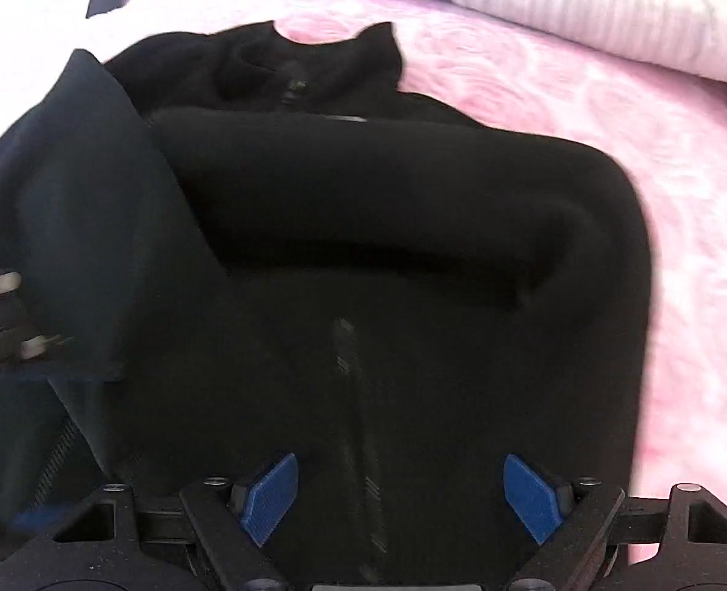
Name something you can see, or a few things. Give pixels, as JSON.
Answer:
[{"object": "jacket", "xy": [398, 219]}, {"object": "dark sleeve", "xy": [61, 200]}]

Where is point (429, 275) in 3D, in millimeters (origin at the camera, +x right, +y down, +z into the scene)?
(43, -13, 298)

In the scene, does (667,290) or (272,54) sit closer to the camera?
(667,290)

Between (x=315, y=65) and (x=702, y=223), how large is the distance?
41.5 cm

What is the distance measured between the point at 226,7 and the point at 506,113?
434 millimetres

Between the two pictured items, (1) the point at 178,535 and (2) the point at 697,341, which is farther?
(2) the point at 697,341

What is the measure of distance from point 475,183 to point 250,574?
0.230m

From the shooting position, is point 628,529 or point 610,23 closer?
point 628,529

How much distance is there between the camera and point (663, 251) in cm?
32.2

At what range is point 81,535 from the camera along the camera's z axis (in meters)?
0.068

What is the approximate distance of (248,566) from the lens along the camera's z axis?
0.060 m

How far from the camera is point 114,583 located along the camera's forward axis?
0.165ft

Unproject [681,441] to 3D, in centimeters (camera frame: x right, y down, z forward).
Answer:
(21.3, 9.3, 24.0)

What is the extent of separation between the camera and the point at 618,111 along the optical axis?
1.386 ft

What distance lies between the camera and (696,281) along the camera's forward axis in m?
0.308

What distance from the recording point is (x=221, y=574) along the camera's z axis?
0.190ft

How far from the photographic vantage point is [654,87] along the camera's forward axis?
46.1 centimetres

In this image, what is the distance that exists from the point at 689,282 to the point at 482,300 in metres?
0.193
